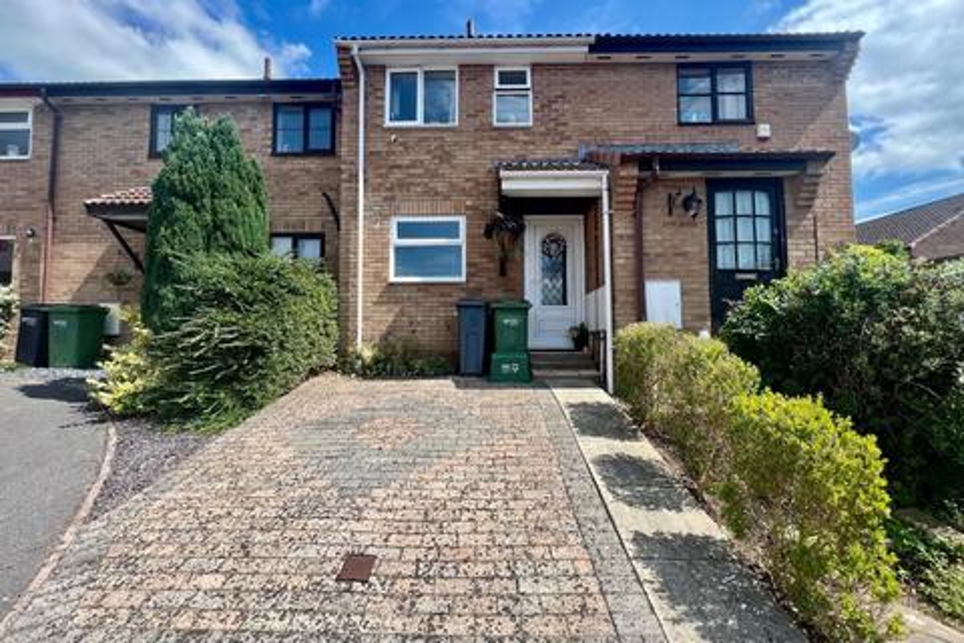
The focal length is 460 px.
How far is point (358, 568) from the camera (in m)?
2.744
